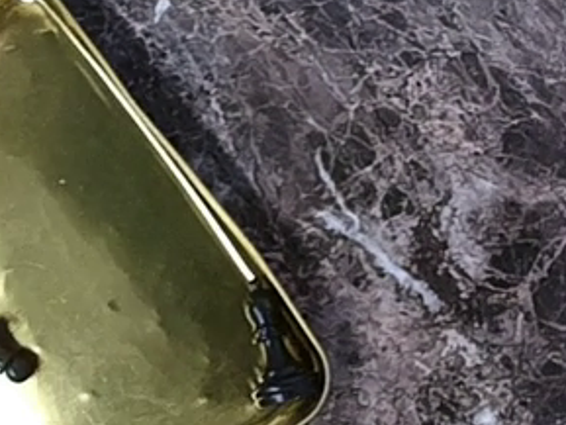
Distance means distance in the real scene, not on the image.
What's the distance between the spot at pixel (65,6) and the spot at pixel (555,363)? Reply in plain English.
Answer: 0.197 m
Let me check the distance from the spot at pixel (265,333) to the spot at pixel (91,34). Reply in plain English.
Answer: Roughly 0.111 m.
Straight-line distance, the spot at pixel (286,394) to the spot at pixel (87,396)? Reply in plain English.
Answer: My estimate is 0.063 m.
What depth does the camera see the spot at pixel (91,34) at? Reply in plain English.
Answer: That's 0.209 m.
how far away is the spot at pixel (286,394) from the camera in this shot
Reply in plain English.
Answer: 0.185 m or so.
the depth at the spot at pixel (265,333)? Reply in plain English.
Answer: It's about 0.192 m away.
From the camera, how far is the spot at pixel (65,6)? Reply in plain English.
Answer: Approximately 0.208 m.
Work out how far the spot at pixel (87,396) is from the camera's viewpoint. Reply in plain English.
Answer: It's roughly 0.197 m from the lens.
